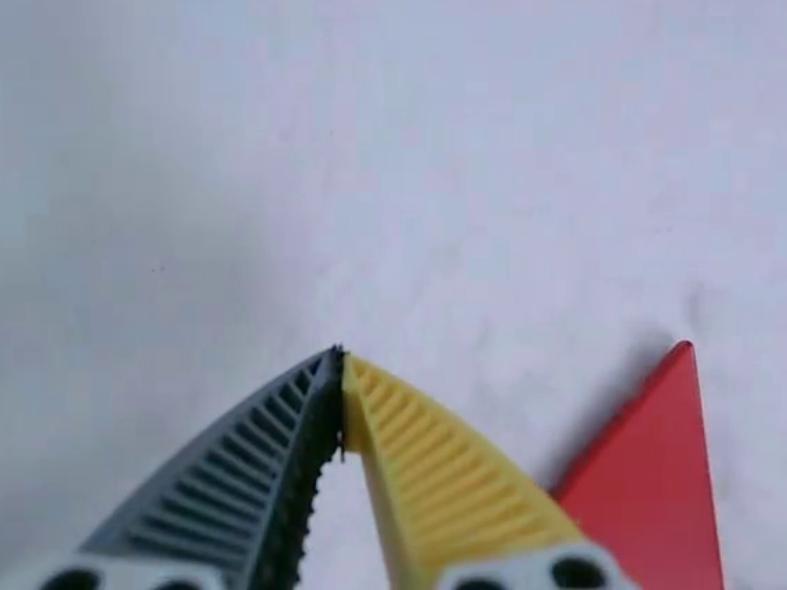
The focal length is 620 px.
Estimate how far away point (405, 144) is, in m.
0.186
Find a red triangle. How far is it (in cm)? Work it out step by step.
Pixel: (648, 481)
Endpoints: (557, 483), (709, 464)
Size in the image = sqrt((709 - 557)^2 + (483 - 464)^2) = 153 px
True size: about 3.8 cm
Distance = focal length * true size / size in the image = 620 * 3.8 / 153 = 15.4 cm
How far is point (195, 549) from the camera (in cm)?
7.9
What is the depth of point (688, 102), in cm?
19.1
